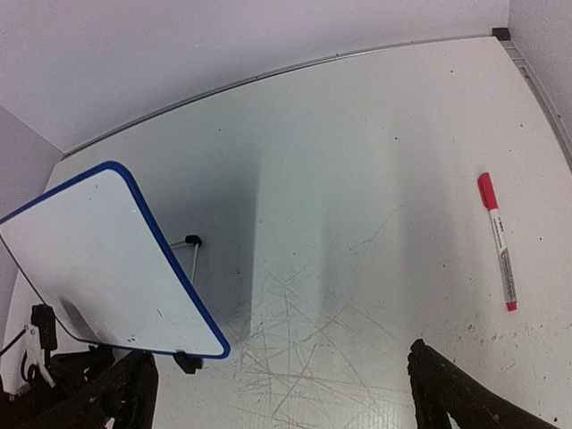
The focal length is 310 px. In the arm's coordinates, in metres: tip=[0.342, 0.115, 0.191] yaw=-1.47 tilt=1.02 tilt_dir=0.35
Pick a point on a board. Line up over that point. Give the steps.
Board: at (98, 259)
Spot straight below the gripper: (363, 367)
Offset right in the image ~ -0.203 m
Offset up in the image ~ 0.086 m
Image right, in the arm's axes = (cos(yaw), sin(yaw)) = (cos(-1.47), sin(-1.47)) = (0.101, -0.995)
Image up, in the arm's axes = (-sin(yaw), cos(yaw)) = (0.995, 0.101)
Move = offset right * image right + offset up * image up = -0.203 * (0.101, -0.995) + 0.086 * (0.995, 0.101) = (0.065, 0.211) m
Target = tip + move = (0.342, 0.115) + (0.065, 0.211) = (0.407, 0.326) m
Distance to move = sqrt(0.065**2 + 0.211**2) = 0.221 m
Lined up before moving (within 0.02 m)? 0.221 >= 0.02, so no
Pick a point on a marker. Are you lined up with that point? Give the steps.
Marker: at (500, 239)
Spot straight below the gripper: (363, 367)
Offset right in the image ~ 0.150 m
Offset up in the image ~ 0.096 m
Image right, in the arm's axes = (cos(yaw), sin(yaw)) = (cos(-1.47), sin(-1.47)) = (0.101, -0.995)
Image up, in the arm's axes = (-sin(yaw), cos(yaw)) = (0.995, 0.101)
Move = offset right * image right + offset up * image up = 0.150 * (0.101, -0.995) + 0.096 * (0.995, 0.101) = (0.111, -0.140) m
Target = tip + move = (0.342, 0.115) + (0.111, -0.140) = (0.453, -0.025) m
Distance to move = sqrt(0.111**2 + (-0.140)**2) = 0.179 m
Lined up (within 0.02 m)? 0.179 >= 0.02, so no
